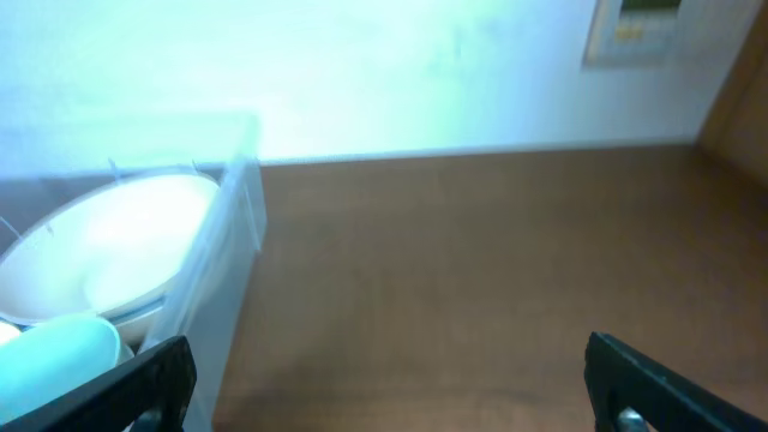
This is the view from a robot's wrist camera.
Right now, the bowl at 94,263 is 43.4 centimetres from the gripper tips.
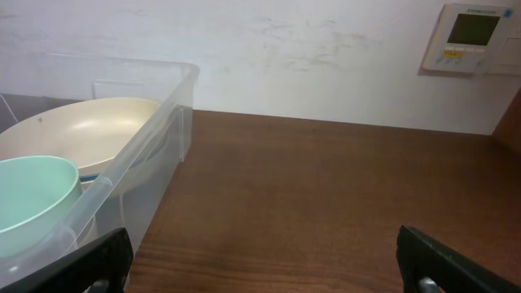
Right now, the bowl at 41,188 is 18.6 centimetres from the gripper tips.
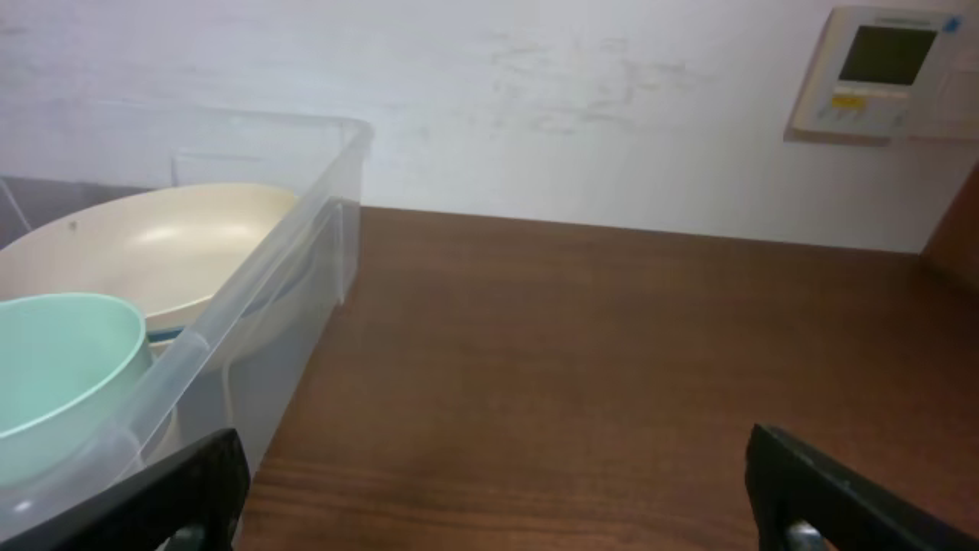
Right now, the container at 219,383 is 17.0 centimetres from the gripper tips.
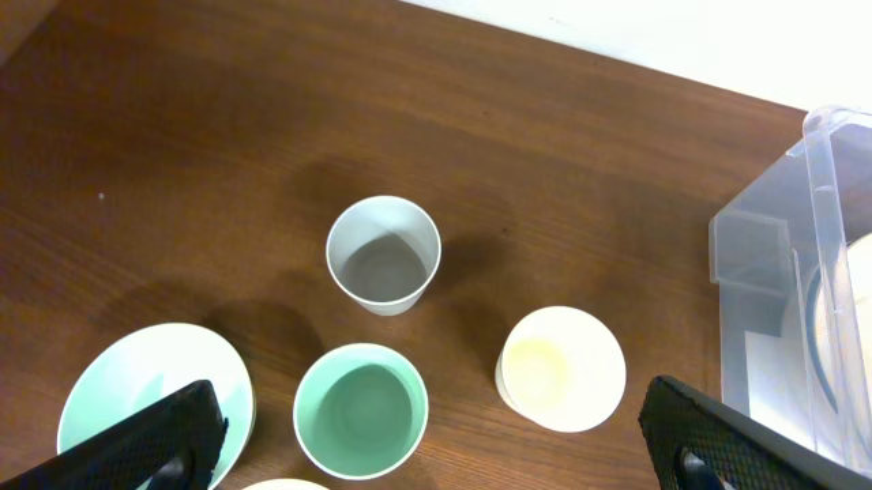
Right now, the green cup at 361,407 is 25.9 centimetres from the gripper tips.
